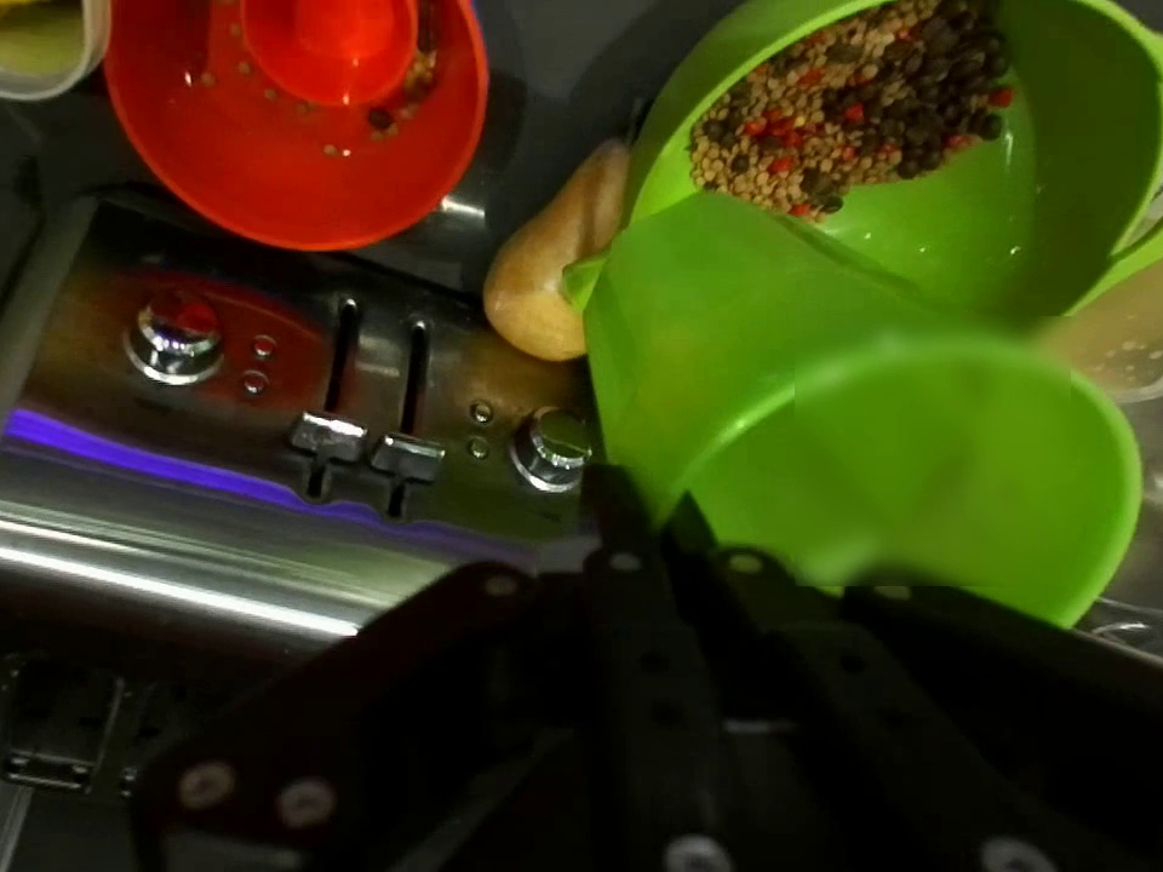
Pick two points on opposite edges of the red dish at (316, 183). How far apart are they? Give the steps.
Physical span: about 13.6 cm
Edges: (124, 125), (482, 125)
Span in the image = 482 - 124 = 358 px
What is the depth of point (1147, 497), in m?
0.775
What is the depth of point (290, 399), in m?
0.370
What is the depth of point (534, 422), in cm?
41.0
